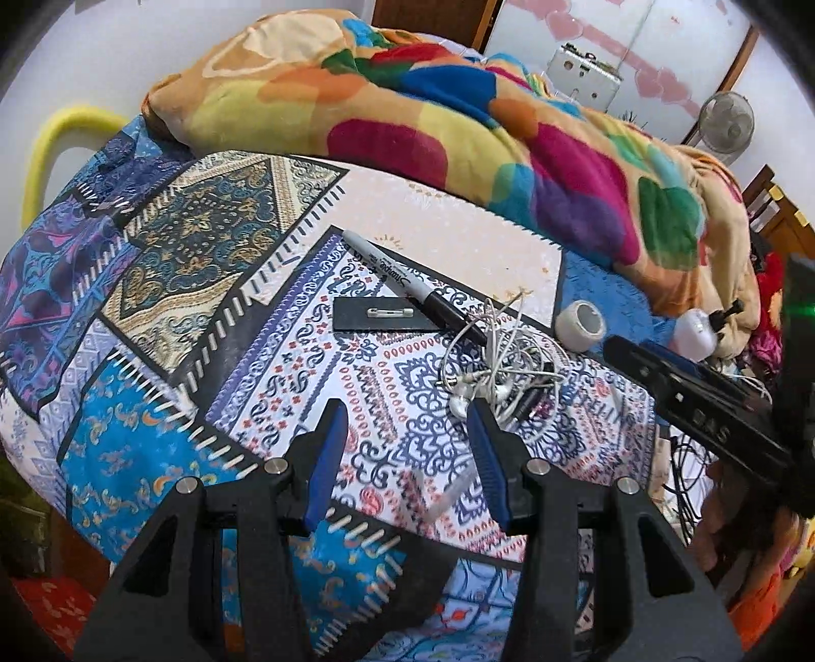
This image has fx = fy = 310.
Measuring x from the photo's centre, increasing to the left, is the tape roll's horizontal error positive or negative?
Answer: negative
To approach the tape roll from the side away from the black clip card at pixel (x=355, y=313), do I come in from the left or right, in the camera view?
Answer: right
